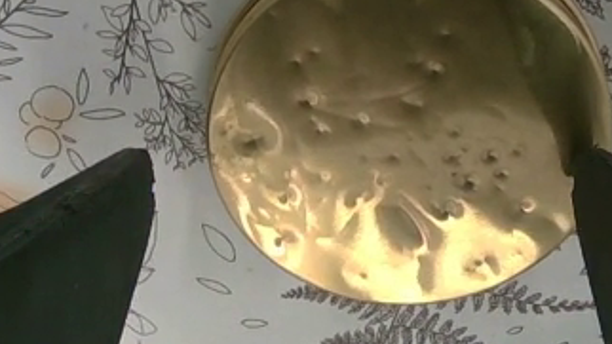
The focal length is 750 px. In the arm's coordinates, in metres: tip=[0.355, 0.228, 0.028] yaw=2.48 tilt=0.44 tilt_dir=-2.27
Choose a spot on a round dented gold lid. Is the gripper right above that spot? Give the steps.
Round dented gold lid: pixel (413, 94)
Going straight down, the gripper lands at: (362, 165)
Offset right in the image ≈ 0.009 m
Offset up in the image ≈ 0.017 m
Image right, in the arm's axes = (cos(yaw), sin(yaw)) = (cos(2.48), sin(2.48)) = (-0.789, 0.614)
Image up, in the arm's axes = (-sin(yaw), cos(yaw)) = (-0.614, -0.789)
Move = offset right × image right + offset up × image up = 0.009 × (-0.789, 0.614) + 0.017 × (-0.614, -0.789) = (-0.018, -0.008) m
New position = tip + move = (0.355, 0.228) + (-0.018, -0.008) = (0.337, 0.220) m
Distance to move = √((-0.018)² + (-0.008)²) = 0.01970 m
Lined up (within 0.02 m)? 0.01970 < 0.02, so yes
